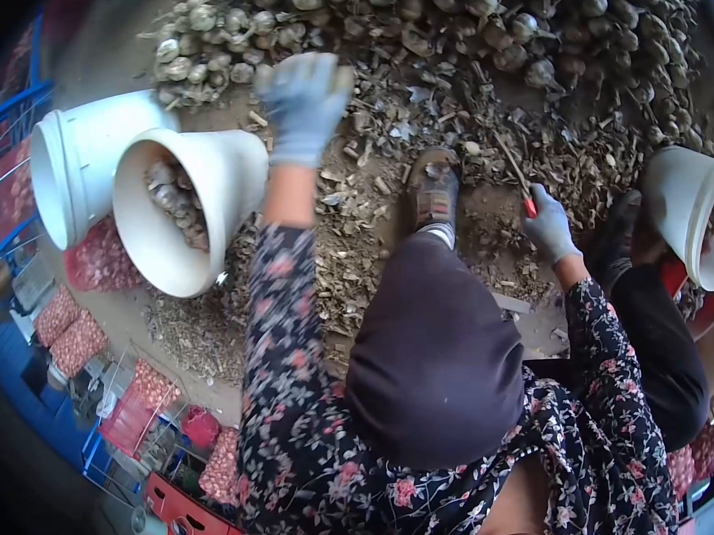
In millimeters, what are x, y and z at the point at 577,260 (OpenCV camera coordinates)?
(323, -13, 325)

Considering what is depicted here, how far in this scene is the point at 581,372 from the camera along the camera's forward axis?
264 millimetres

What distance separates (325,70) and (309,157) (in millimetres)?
109

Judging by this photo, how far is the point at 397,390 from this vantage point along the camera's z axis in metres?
0.143

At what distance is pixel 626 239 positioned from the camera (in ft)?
1.243

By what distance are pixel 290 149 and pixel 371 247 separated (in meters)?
0.342

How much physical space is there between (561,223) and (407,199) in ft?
0.922

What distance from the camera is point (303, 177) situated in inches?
12.69

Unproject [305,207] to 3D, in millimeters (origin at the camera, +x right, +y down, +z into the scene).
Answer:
(-62, -72, 328)

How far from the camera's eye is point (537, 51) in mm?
287

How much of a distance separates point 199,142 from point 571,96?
629 millimetres

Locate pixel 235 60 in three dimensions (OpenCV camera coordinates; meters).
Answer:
(-0.250, -0.406, 0.408)

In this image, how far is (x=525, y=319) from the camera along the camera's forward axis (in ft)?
2.062

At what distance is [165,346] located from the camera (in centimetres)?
114.9

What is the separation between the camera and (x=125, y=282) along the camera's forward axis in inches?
36.91

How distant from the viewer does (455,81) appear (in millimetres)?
382

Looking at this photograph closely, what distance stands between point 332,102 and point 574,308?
406 millimetres
